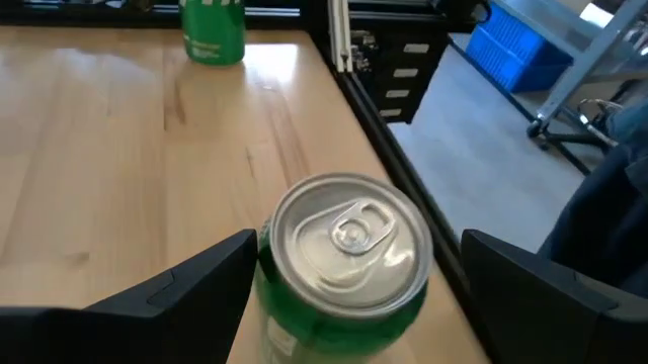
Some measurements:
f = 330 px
Is the point at x=72, y=157 less than 6.8 inches out from the lens? -> no
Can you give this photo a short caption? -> Green can between gripper fingers
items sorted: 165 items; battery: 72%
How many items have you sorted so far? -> 165 items
Find the depth of the point at x=88, y=254. No need to be exact. Reply in plain English. -> I'd say 8 inches.
What's the straight distance from the point at x=488, y=195 over to the blue crate @ x=516, y=51? No need to be exact. Reply in plain English. -> Around 44 inches.
Are the camera and the blue crate @ x=516, y=51 separated by more than 120 inches? -> no
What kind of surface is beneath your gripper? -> It is a light wooden tabletop with a dark edge.
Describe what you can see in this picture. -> A green can with a silver top sits between two black gripper fingers at a wooden tabletop, with another green can further back and a blue bin off to the right.
